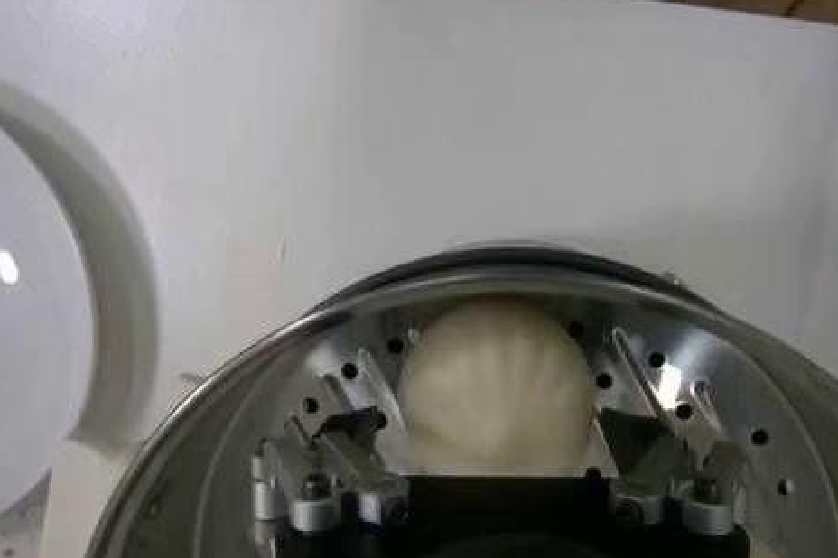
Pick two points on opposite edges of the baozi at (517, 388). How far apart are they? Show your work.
Actual span ≈ 7.2 cm
Edges: (398, 388), (595, 388)
Span in pixels = 595 - 398 = 197 px
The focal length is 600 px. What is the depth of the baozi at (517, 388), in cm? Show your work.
Distance from the camera = focal length × actual span / span in pixels = 600 × 7.2 / 197 = 21.9 cm
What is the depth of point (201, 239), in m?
0.401
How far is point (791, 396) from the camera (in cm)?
23.7
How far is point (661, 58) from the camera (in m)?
0.377
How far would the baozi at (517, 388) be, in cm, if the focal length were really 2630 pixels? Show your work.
Distance from the camera = focal length × actual span / span in pixels = 2630 × 7.2 / 197 = 96.1 cm
